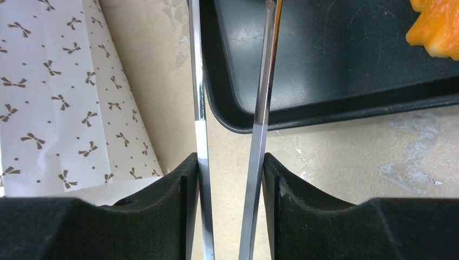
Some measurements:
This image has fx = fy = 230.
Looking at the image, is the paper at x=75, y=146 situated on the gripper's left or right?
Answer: left
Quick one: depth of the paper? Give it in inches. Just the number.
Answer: 9.2
